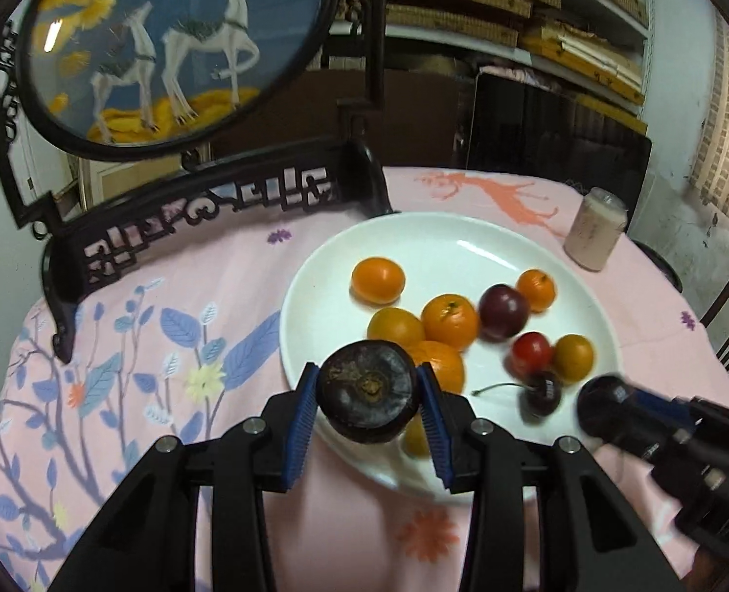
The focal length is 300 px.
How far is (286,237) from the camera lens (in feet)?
1.012

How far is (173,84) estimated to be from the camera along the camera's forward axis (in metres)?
0.167

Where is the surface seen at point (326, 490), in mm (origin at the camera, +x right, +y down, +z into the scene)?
(-21, 107, 140)

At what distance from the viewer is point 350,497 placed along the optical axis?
0.138 m

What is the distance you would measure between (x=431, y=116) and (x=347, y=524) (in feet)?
3.481

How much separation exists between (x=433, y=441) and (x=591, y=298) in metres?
0.221

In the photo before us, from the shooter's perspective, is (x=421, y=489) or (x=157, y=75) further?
(x=157, y=75)

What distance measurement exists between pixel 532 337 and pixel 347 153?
0.257 metres

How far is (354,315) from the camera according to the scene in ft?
0.746

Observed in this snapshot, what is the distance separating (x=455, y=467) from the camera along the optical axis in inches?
2.62

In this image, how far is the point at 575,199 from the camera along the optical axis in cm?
44.4

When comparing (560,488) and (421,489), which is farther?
(421,489)

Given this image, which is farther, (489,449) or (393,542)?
(393,542)

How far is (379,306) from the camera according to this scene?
236 mm

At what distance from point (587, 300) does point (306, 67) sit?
0.337 m

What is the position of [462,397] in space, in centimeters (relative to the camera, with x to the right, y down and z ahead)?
(3.4, 3.5, 9.6)

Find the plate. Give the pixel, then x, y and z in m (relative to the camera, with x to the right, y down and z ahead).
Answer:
(440, 246), at (0.073, -0.047, 0.281)

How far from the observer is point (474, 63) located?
0.832m

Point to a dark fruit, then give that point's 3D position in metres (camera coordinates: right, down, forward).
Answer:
[366,388], at (0.001, 0.034, 0.106)
